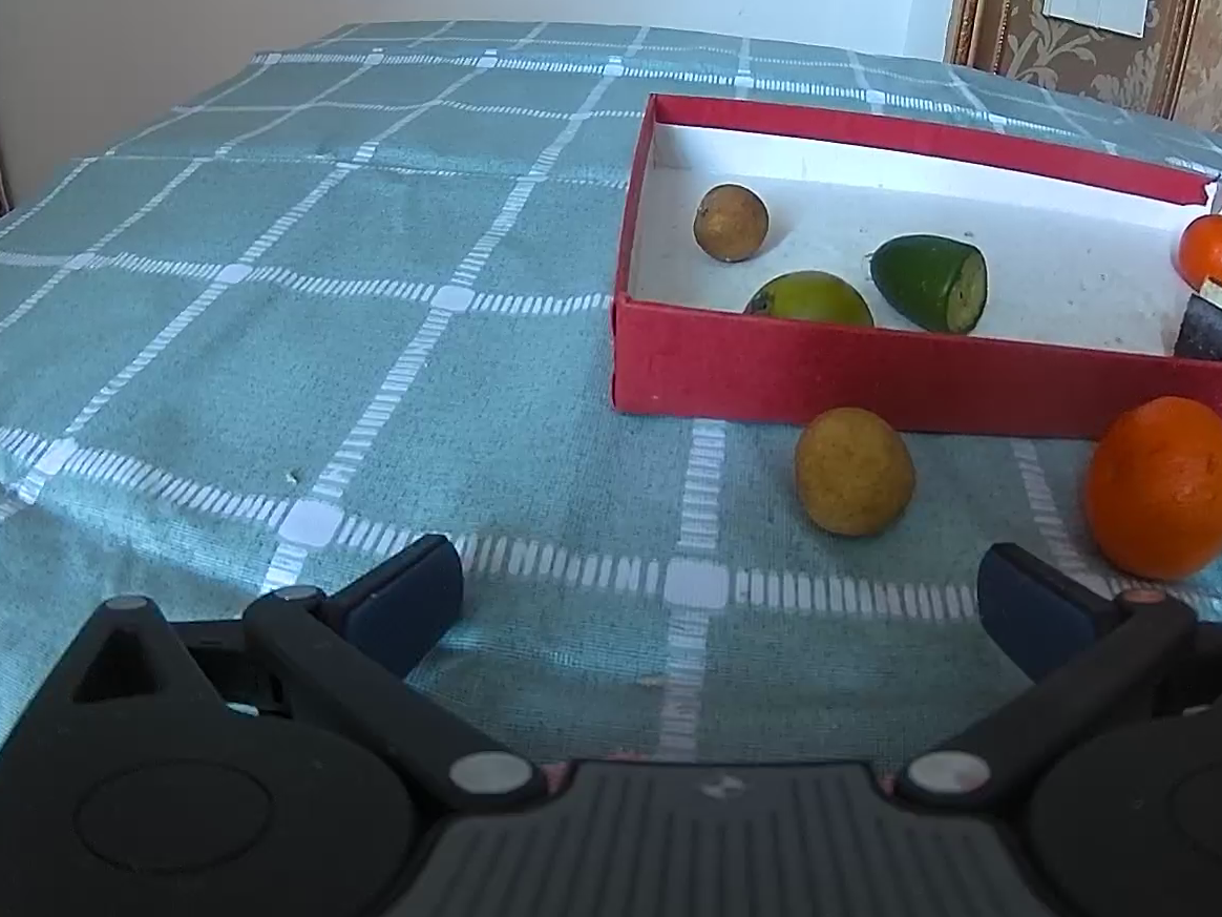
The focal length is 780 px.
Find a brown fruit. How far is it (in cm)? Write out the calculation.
Pixel: (733, 222)
Edge pixels: (713, 258), (748, 189)
Span in pixels = sqrt((748 - 713)**2 + (258 - 189)**2) = 77 px
Actual span ~ 2.6 cm
Distance from the camera = focal length * actual span / span in pixels = 780 * 2.6 / 77 = 26.3 cm
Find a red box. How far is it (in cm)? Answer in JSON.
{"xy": [1054, 216], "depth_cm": 35.1}
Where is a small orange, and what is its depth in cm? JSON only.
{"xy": [1164, 492], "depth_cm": 15.1}
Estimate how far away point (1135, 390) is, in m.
0.20
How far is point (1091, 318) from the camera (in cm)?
27.5
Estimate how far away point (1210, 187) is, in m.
0.36
